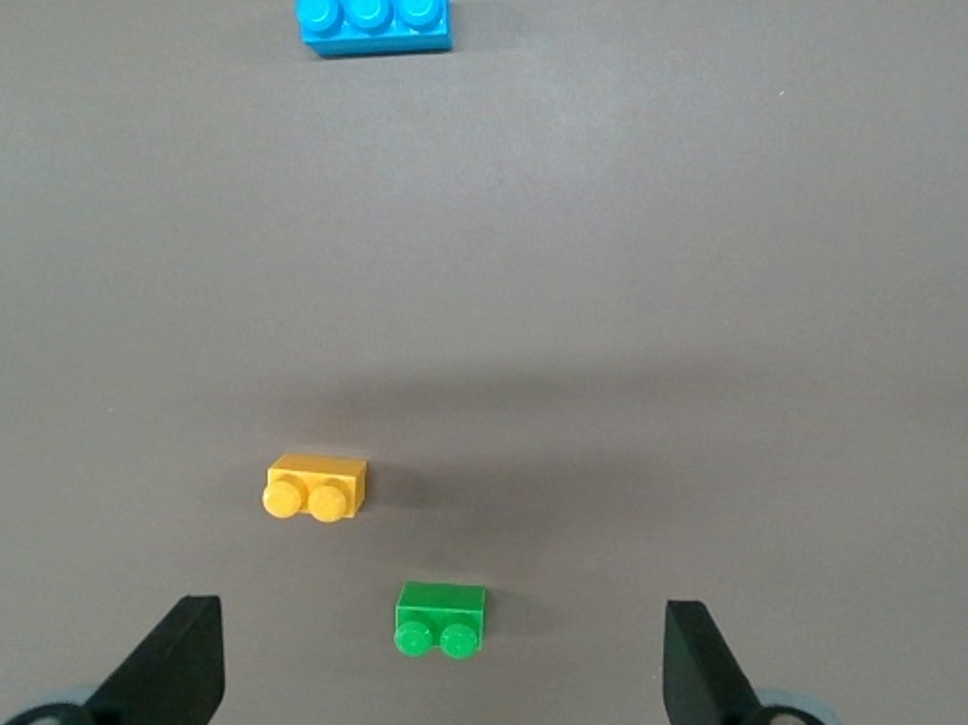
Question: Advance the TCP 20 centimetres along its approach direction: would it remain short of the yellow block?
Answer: yep

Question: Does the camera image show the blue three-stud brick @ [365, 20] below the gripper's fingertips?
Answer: nope

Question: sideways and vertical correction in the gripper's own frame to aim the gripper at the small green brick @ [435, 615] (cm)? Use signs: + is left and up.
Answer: [3, -17]

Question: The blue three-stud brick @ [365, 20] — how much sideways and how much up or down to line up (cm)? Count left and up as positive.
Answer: [7, 23]

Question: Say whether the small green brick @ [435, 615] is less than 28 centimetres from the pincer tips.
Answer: nope

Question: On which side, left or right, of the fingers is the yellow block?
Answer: left

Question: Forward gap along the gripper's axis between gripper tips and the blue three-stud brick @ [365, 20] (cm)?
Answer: 32

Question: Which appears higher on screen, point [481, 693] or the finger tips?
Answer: the finger tips

